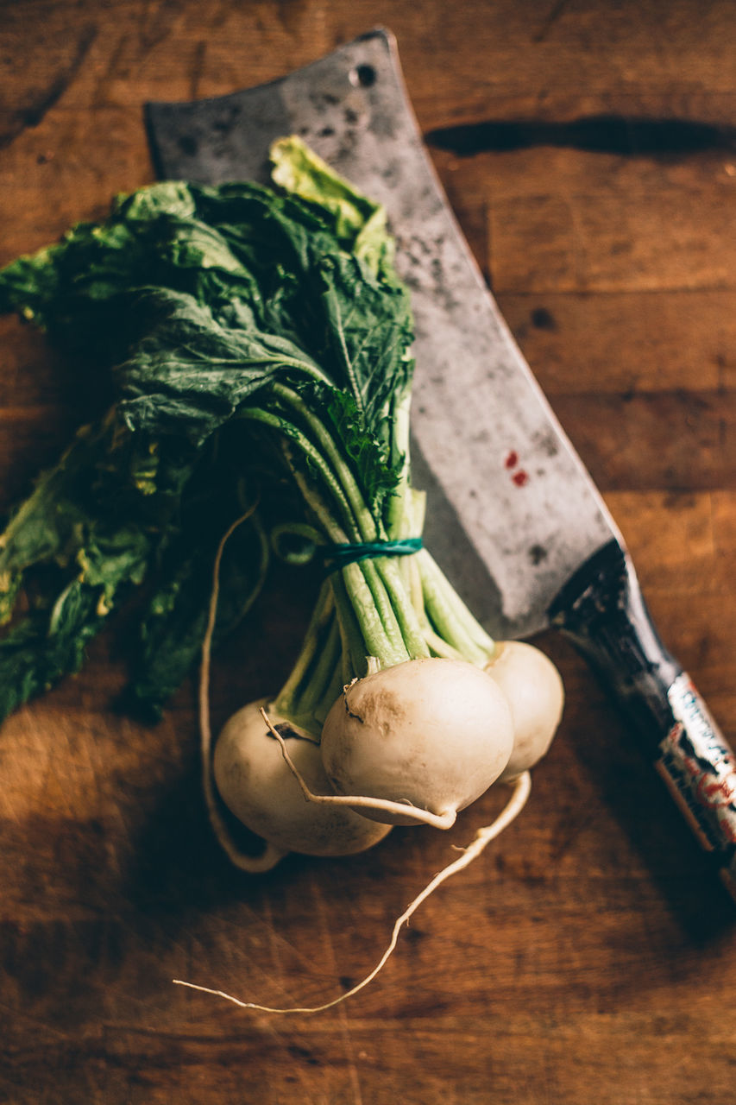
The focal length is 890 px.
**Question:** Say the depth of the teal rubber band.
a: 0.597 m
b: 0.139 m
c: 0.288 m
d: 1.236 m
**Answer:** c

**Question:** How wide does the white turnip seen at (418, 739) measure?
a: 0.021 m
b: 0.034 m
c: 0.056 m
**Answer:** c

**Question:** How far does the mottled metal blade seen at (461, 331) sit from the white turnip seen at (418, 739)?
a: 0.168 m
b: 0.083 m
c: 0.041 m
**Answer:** a

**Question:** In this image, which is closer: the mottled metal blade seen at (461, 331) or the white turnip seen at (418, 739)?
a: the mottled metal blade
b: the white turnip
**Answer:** b

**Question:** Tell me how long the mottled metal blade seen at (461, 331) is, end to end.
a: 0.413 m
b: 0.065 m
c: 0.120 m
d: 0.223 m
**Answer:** d

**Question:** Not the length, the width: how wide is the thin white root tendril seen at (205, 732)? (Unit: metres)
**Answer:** 0.004 m.

